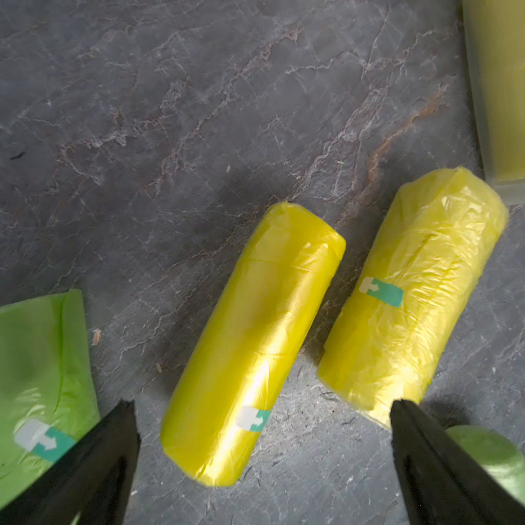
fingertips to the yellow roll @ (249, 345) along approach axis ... 46 mm
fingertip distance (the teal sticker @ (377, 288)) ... 102 mm
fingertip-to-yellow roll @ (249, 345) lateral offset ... 5 mm to the left
